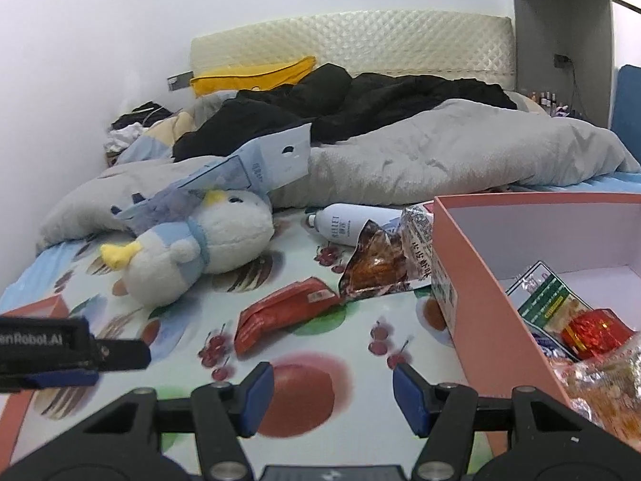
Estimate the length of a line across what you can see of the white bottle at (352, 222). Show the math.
Real size ≈ 6.0 cm
Opposite edges: (350, 247), (354, 205)
Apparent size = √((354 - 350)² + (247 - 205)²) = 42 px
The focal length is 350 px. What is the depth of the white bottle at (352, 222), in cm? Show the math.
Distance = focal length × real size / apparent size = 350 × 6.0 / 42 = 50.0 cm
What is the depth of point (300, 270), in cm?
47.9
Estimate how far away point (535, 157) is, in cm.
57.0
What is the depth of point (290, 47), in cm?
156.0
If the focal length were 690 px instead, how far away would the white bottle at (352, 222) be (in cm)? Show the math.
Distance = focal length × real size / apparent size = 690 × 6.0 / 42 = 98.6 cm
